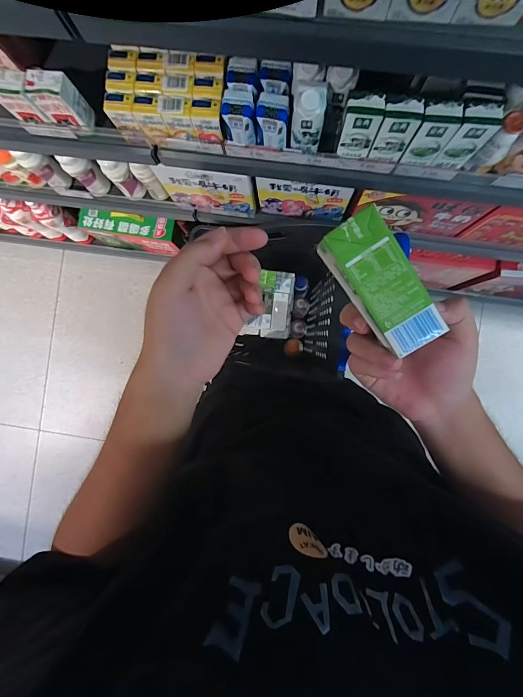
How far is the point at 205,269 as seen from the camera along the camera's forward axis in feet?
0.90

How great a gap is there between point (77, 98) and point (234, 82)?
0.28 meters

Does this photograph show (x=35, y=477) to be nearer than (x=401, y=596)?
No

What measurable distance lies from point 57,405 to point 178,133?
1.33 m

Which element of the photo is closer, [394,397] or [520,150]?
[394,397]

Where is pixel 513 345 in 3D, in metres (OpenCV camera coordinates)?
(0.973, -0.012, 1.301)

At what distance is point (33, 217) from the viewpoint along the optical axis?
42.29 inches

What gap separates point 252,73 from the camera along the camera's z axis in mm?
524

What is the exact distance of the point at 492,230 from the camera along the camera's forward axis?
2.612 feet

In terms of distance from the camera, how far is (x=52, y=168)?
84.4 centimetres

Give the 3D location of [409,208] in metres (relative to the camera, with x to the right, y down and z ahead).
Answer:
(0.333, -0.313, 0.756)

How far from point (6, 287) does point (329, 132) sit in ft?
4.84

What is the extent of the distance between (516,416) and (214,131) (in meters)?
1.50

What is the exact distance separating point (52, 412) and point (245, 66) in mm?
1487

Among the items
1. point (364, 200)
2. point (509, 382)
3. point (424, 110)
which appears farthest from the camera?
point (509, 382)

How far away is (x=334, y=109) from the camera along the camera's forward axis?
56.1cm

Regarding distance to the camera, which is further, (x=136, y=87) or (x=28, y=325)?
(x=28, y=325)

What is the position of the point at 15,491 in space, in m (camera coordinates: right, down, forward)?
(-1.103, 0.640, 1.510)

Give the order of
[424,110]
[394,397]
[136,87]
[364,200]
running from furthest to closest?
[364,200]
[136,87]
[424,110]
[394,397]

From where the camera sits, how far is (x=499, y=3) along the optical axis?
1.057ft

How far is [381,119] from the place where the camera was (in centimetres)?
50.0

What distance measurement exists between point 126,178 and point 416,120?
670mm

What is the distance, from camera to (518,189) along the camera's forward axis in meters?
0.60
